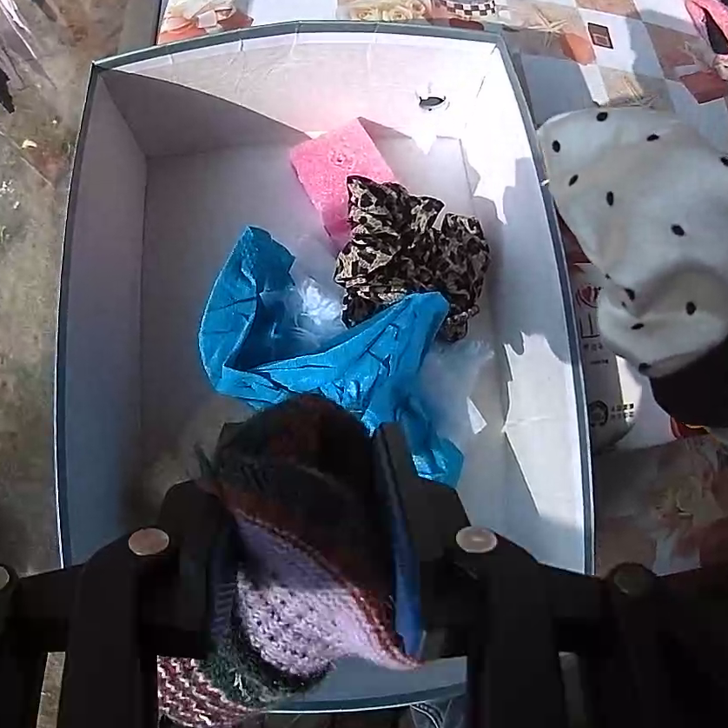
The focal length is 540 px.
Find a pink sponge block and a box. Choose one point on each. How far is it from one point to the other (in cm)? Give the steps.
Pink sponge block: at (339, 154), depth ≈ 29.1 cm
Box: at (189, 130), depth ≈ 29.5 cm
Offset in the image plane ≈ 8.8 cm
Depth offset = 29.5 − 29.1 = 0.4 cm
Distance = √(offset in the image plane² + depth offset²) = √(8.8² + 0.4²) = 8.8 cm
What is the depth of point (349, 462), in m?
0.101
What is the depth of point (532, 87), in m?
0.324
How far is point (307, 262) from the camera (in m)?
0.293
